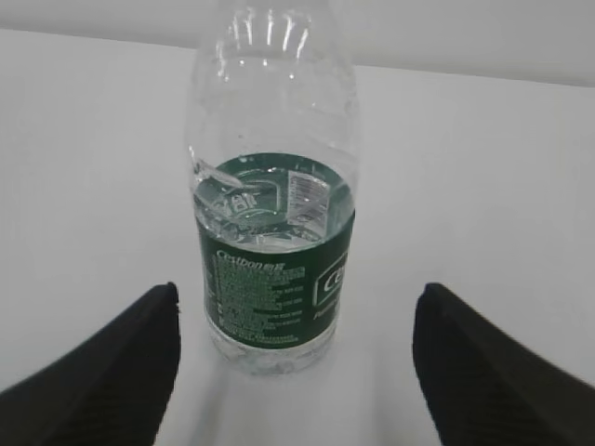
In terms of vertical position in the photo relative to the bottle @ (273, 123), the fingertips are further down.
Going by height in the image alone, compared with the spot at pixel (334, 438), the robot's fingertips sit higher.
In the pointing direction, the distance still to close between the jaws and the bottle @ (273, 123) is 26.3 centimetres.
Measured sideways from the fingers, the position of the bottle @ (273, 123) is 1.3 centimetres to the left.
